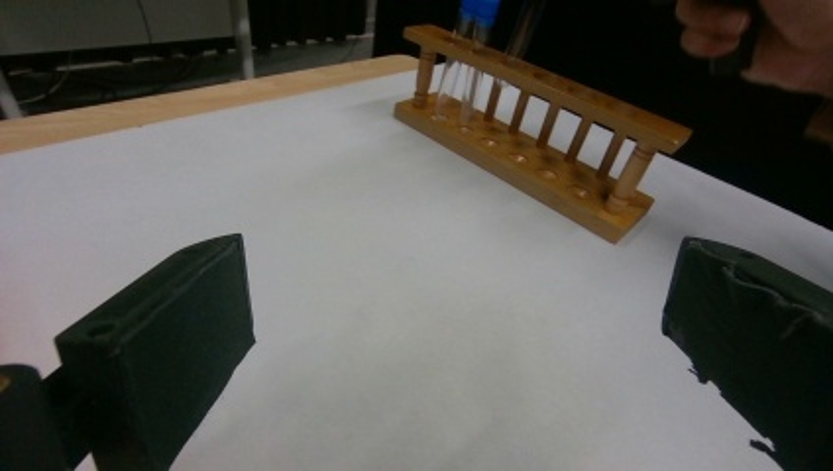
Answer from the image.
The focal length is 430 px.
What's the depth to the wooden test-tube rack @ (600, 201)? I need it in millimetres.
333 mm
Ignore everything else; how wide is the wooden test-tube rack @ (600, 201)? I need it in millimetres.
88 mm
